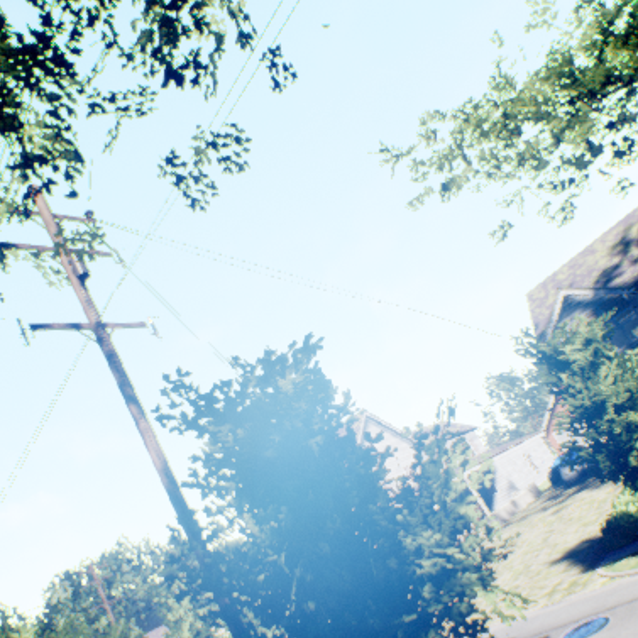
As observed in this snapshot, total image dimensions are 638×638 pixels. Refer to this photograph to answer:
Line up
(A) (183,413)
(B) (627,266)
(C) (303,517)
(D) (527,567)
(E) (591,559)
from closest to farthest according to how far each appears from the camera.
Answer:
1. (C) (303,517)
2. (A) (183,413)
3. (E) (591,559)
4. (D) (527,567)
5. (B) (627,266)

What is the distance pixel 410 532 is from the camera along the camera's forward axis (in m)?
4.61

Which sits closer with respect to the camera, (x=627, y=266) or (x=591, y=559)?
(x=591, y=559)

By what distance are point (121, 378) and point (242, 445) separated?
13.9 ft

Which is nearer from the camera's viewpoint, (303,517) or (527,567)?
(303,517)

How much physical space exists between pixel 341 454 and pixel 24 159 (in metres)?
4.13

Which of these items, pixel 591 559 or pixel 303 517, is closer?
pixel 303 517

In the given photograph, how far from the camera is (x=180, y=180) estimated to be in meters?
6.24

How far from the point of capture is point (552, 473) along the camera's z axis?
38270 mm

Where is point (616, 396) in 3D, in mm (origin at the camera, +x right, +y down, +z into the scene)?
(7229, 1997, 13075)

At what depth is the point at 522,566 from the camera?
19918mm

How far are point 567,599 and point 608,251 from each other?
24322mm

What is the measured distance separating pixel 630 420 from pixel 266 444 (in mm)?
11175

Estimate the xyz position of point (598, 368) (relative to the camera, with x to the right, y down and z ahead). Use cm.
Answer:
(699, 135, 1359)

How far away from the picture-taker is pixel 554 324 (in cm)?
2958

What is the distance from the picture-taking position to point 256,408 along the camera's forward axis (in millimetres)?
5563

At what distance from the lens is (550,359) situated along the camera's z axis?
15.0 meters

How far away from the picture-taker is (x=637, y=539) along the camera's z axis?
15.5 meters

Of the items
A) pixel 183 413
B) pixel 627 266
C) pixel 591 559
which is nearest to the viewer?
pixel 183 413

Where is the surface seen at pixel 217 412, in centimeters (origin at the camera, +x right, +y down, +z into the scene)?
(-125, 119, 654)

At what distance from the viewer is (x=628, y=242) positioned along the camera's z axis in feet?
103

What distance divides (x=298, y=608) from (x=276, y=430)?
1.83m

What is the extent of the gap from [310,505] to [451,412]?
208 centimetres
